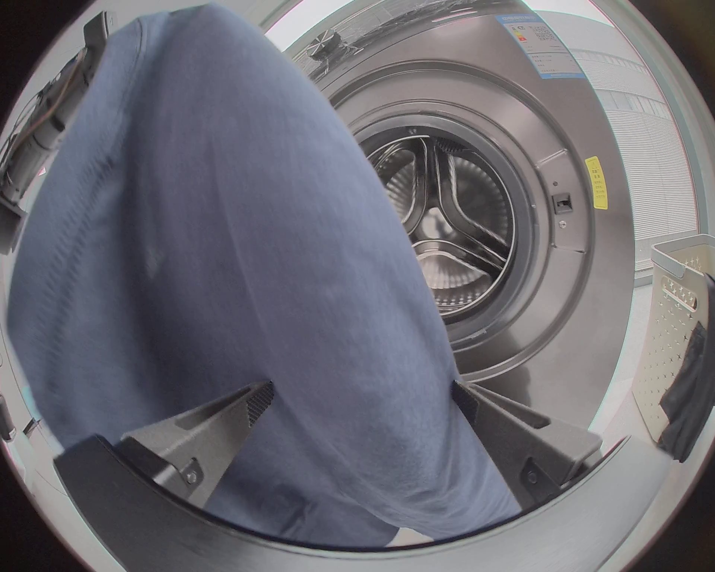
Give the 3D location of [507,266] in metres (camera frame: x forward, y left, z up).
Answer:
(0.233, -0.210, 0.026)

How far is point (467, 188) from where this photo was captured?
1.329ft

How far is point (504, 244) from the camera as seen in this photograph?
40.1 cm

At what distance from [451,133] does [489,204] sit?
0.314 metres

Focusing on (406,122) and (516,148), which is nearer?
(516,148)

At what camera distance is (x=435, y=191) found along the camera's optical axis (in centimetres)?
43.9

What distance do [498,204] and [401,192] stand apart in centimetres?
25.6

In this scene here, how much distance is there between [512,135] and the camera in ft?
0.447

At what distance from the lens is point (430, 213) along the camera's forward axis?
464 mm

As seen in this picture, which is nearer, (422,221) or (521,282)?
(521,282)

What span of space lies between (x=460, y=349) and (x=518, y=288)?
0.113m

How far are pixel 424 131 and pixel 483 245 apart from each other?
1.122ft

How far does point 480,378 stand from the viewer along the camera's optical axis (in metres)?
0.234

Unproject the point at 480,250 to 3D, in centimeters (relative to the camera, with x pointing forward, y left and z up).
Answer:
(43.3, -30.2, 8.5)

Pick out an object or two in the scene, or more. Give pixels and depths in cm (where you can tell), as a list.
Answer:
- cloth (222, 260)
- drum (447, 222): 44.9 cm

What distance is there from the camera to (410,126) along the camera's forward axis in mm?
182

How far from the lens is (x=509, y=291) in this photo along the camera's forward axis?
19.0 cm

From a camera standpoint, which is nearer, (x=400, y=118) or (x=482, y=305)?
(x=400, y=118)
